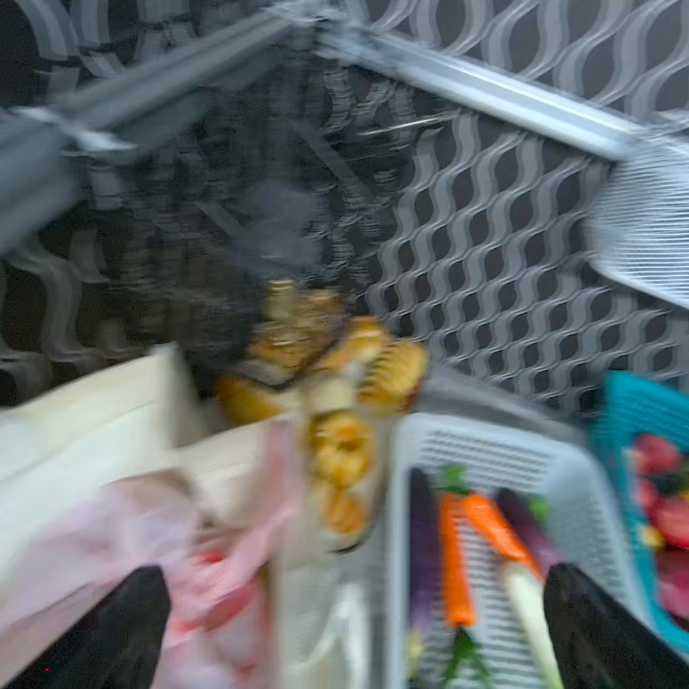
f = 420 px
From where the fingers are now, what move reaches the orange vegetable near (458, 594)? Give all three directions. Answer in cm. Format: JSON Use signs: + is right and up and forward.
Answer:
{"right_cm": 11.3, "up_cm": -33.9, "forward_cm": 23.4}
